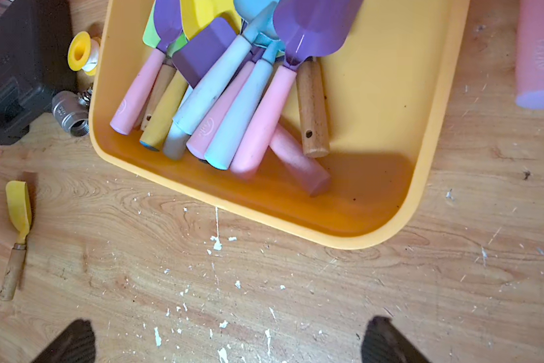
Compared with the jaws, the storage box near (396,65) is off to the right.
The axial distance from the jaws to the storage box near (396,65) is 0.216 m.
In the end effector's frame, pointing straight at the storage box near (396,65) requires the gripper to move up.
